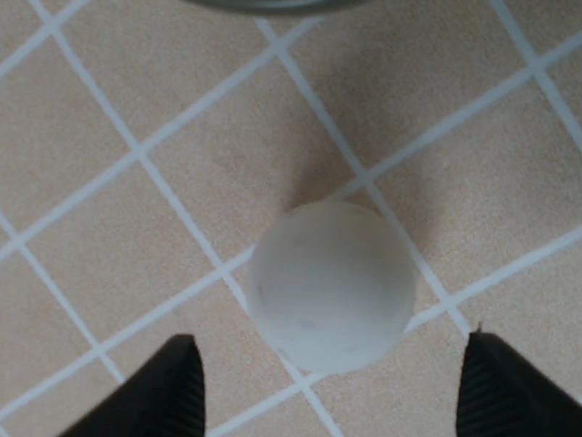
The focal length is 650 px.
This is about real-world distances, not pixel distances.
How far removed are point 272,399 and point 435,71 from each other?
0.329 ft

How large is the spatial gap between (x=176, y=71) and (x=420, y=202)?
2.79 inches

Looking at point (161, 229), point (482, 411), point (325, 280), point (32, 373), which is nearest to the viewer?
point (482, 411)

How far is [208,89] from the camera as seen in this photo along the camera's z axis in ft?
0.554

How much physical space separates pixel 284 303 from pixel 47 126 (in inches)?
3.51

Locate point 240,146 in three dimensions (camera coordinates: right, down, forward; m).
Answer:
(-0.013, -0.019, 0.171)

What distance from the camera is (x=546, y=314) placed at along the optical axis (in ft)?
0.533

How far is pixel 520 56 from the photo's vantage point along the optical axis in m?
0.150

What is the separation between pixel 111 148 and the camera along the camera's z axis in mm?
179

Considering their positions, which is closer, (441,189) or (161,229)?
(441,189)

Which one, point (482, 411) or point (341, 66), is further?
point (341, 66)

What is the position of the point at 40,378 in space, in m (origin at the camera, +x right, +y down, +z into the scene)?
(-0.076, 0.049, 0.203)

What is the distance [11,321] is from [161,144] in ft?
0.246

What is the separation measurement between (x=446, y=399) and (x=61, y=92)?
0.433 feet

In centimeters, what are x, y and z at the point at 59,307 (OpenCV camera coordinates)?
(-6.8, 2.6, 19.5)

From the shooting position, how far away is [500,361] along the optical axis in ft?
0.326

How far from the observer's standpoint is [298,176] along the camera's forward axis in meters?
0.169

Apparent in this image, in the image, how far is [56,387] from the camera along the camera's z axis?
0.664ft

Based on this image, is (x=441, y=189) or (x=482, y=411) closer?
(x=482, y=411)

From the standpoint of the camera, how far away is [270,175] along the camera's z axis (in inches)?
6.71

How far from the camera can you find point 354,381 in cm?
17.9

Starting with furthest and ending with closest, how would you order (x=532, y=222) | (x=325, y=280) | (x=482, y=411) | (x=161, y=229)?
1. (x=161, y=229)
2. (x=532, y=222)
3. (x=325, y=280)
4. (x=482, y=411)

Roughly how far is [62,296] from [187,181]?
0.176 feet
